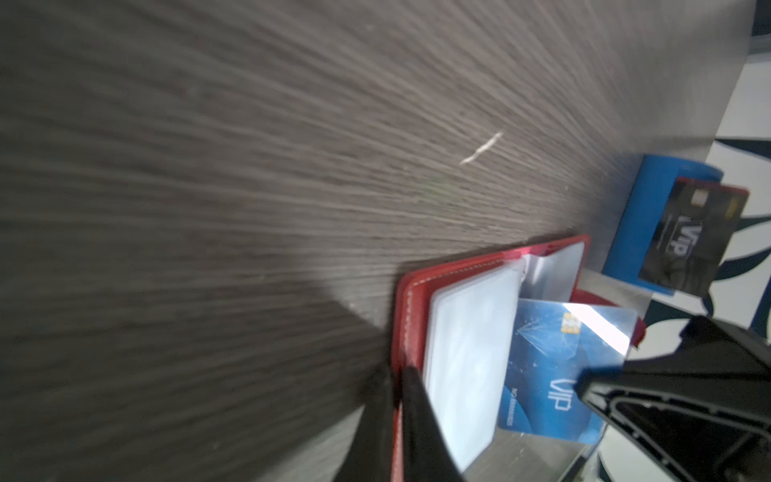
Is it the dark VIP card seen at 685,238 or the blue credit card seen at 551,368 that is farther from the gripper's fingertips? The dark VIP card
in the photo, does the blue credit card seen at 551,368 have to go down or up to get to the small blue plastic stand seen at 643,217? Up
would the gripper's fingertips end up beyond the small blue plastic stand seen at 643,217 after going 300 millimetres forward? Yes
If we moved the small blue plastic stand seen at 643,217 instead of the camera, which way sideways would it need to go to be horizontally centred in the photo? Left
